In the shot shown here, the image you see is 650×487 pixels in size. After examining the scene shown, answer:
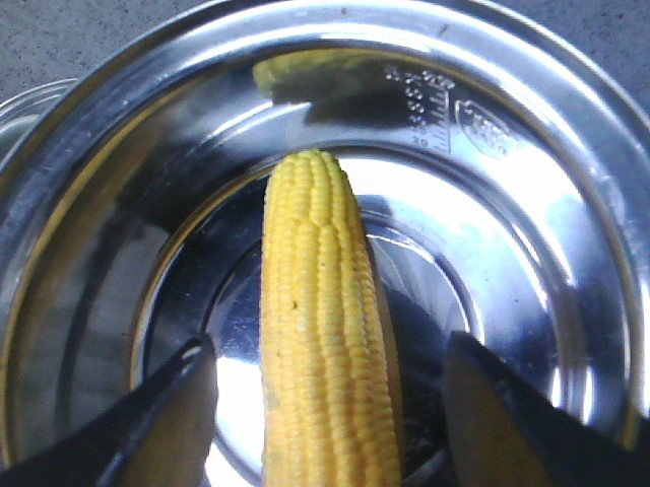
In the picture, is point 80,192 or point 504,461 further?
point 80,192

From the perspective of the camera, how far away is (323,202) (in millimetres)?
192

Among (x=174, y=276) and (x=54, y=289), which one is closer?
(x=54, y=289)

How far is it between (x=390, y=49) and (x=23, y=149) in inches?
5.19

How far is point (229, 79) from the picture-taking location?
0.185 meters

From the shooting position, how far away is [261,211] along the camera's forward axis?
23.5cm

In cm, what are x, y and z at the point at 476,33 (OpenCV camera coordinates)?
(4.4, -6.0, 15.0)

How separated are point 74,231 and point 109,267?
25 millimetres

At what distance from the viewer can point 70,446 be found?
0.073 m

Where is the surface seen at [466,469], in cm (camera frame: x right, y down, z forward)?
(2.8, 4.7, 10.0)

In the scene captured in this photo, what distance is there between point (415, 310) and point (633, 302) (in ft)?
0.349

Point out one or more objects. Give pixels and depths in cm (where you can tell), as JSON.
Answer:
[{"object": "lidless pot", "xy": [529, 193]}, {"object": "yellow corn cob", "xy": [319, 334], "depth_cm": 16.4}]

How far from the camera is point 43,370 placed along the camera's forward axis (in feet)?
0.617

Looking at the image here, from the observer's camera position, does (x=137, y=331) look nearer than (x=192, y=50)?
No

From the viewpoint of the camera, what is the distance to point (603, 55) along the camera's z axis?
28.1 cm

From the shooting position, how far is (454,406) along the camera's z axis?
107 millimetres

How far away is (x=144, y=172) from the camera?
0.663ft

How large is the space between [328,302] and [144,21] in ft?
1.019
